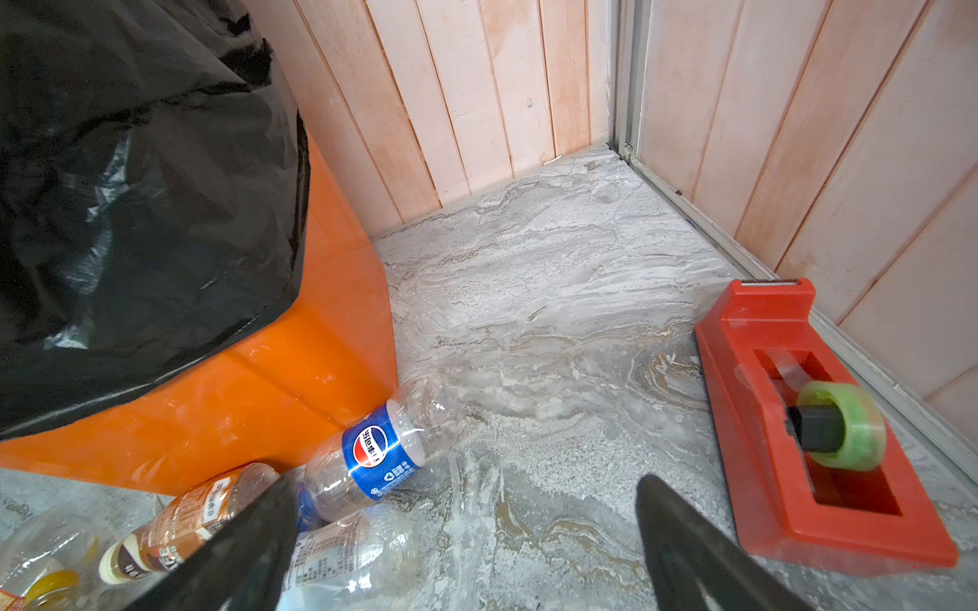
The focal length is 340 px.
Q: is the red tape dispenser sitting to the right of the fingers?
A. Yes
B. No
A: A
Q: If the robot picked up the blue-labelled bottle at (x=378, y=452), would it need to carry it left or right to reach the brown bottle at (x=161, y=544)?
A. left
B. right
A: A
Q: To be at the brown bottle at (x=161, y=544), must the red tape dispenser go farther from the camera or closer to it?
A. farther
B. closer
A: A
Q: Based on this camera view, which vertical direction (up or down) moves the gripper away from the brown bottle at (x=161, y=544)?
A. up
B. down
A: A
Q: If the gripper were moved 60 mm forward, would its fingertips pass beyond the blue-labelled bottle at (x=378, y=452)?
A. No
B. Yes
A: A
